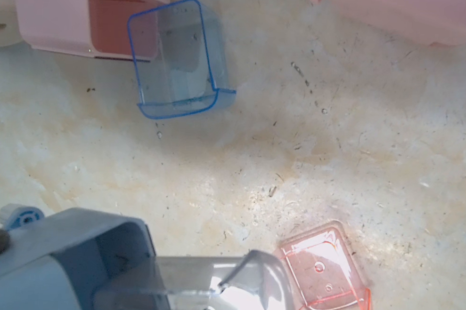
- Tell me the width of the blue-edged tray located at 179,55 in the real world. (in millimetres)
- 57 millimetres
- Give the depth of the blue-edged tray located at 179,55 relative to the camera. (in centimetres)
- 20.4 centimetres
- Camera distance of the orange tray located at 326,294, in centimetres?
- 22.0 centimetres
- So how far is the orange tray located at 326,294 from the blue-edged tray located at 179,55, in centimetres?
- 17.9 centimetres
